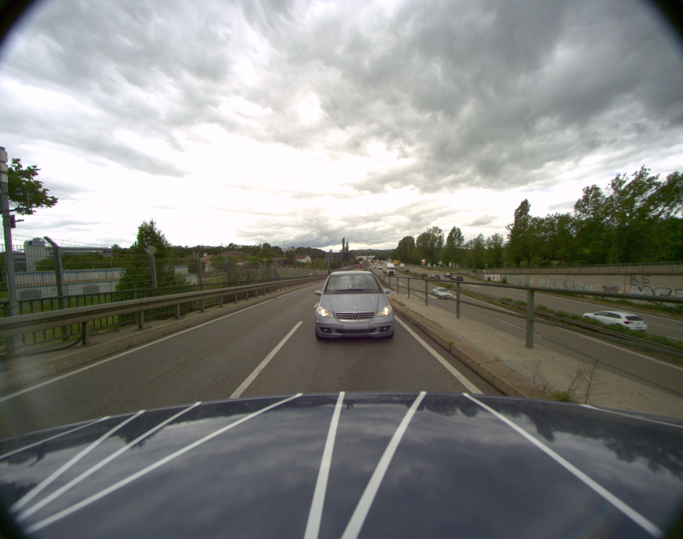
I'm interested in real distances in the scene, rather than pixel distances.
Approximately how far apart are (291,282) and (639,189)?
187ft

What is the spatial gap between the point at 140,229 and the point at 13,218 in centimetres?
774

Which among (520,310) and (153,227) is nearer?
(153,227)

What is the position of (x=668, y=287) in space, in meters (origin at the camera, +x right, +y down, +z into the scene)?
(34.74, 1.61, 25.61)

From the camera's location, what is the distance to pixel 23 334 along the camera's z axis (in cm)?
392

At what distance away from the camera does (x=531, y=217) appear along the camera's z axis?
56.9m

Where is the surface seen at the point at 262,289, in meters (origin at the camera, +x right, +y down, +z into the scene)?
(-4.94, 1.06, 14.66)

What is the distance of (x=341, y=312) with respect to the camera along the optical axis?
201 inches

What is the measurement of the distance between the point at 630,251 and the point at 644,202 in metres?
14.7

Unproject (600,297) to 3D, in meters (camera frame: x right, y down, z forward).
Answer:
(34.97, 3.38, 32.49)

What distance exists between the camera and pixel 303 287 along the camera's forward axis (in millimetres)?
25062

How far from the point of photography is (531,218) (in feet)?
186

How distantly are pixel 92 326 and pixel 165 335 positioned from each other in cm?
151

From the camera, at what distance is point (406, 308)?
939 cm

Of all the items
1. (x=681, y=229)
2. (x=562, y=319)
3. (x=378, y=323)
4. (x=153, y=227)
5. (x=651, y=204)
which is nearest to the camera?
(x=378, y=323)

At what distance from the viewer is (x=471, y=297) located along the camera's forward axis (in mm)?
36821

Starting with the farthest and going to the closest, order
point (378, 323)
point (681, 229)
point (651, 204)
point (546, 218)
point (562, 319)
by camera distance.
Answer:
point (546, 218), point (651, 204), point (681, 229), point (562, 319), point (378, 323)

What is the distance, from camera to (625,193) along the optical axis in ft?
132

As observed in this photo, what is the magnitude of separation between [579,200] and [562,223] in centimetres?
763

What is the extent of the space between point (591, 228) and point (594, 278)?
760 inches

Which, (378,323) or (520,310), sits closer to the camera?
(378,323)

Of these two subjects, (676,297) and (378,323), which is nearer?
(378,323)

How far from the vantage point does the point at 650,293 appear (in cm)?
2709
